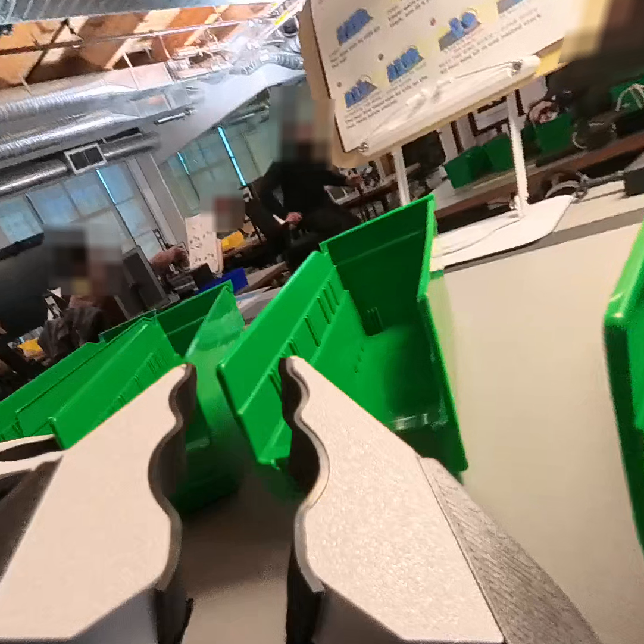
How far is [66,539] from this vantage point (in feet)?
0.213

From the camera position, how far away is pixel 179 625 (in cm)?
6.6

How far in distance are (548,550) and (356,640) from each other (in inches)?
6.29

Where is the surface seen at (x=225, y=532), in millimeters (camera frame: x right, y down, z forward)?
(-61, 133, 270)

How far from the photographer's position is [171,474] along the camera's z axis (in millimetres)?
98

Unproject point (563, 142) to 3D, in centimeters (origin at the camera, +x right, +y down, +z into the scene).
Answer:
(76.7, -54.7, 194.6)

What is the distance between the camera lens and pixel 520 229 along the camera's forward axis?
2.076ft

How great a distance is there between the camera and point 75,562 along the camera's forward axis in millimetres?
61

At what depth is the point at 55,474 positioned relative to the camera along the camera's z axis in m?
0.078

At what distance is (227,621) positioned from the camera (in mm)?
202

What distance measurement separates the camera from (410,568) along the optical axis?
7.1cm

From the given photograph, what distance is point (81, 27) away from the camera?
4953 millimetres

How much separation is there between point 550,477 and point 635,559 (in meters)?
0.054

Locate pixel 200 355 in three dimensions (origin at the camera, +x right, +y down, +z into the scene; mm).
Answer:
(-88, 28, 326)
